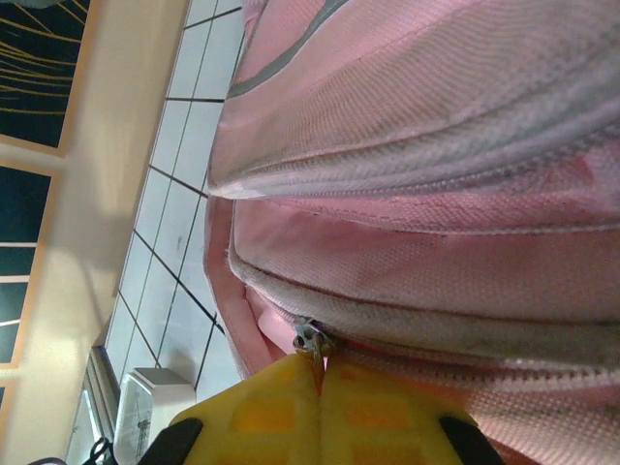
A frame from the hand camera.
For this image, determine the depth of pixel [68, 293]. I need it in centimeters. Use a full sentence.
Seen from the camera, pixel [68, 293] lies at a depth of 62.3 cm.
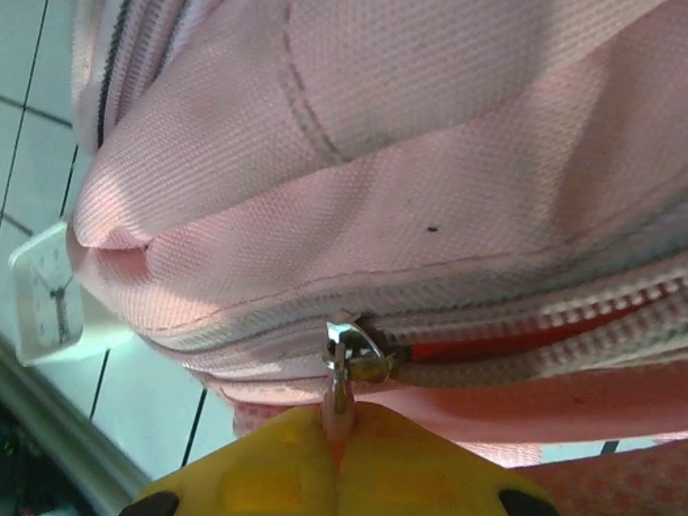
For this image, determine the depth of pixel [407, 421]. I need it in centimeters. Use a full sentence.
Seen from the camera, pixel [407, 421] lies at a depth of 8.5 cm.
